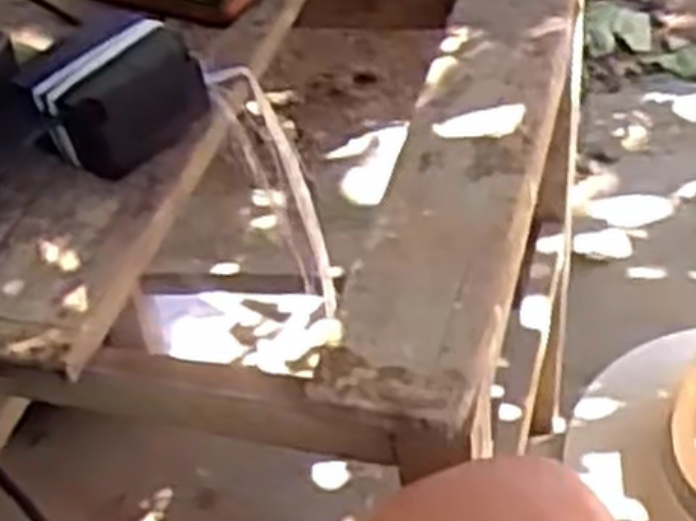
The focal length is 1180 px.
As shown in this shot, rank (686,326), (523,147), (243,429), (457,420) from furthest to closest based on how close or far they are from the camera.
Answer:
(686,326), (523,147), (243,429), (457,420)

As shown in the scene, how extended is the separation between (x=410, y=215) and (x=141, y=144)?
164mm

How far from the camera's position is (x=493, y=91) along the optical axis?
0.654 meters

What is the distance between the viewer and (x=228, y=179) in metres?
1.283

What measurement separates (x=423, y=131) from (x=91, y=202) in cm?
18.0

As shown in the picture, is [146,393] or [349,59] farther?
[349,59]

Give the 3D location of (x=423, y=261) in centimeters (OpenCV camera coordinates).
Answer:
(3.7, 0.0, 56.5)

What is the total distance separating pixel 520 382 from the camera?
2.483 ft

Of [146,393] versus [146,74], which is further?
[146,74]

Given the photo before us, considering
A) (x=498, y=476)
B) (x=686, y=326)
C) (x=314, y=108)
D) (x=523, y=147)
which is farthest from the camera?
(x=314, y=108)

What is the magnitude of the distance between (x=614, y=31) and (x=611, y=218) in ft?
1.186

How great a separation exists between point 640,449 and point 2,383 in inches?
23.48

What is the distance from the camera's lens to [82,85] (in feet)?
1.996

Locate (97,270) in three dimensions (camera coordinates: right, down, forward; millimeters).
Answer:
(-122, 5, 584)

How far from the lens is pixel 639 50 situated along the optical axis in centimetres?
146.5

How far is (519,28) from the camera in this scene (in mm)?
697

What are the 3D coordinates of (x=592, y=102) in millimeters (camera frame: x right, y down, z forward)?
(289, -188, 1383)

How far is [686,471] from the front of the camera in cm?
91.5

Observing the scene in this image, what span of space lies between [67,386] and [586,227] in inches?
30.23

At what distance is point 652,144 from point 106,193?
0.843m

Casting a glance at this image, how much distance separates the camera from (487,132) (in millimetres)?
633

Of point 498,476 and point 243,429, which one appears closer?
point 498,476

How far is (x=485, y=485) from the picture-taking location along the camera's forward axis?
446 mm
